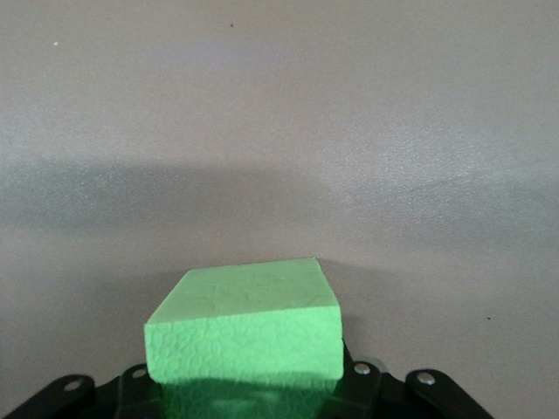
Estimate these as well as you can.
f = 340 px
In the real world, how wide is the bright green block @ <258, 323>? 0.060 meters.
